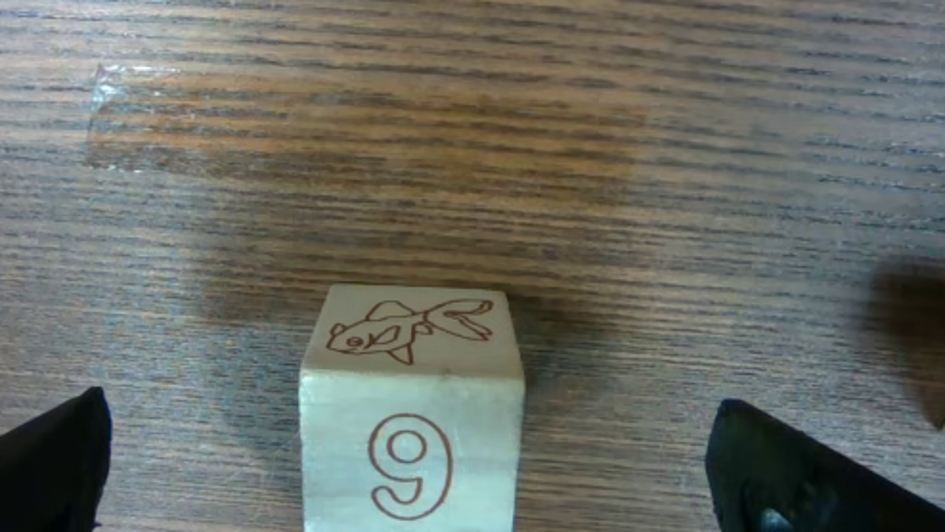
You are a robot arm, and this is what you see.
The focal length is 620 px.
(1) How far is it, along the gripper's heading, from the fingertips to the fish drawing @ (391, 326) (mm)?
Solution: I'd say 7mm.
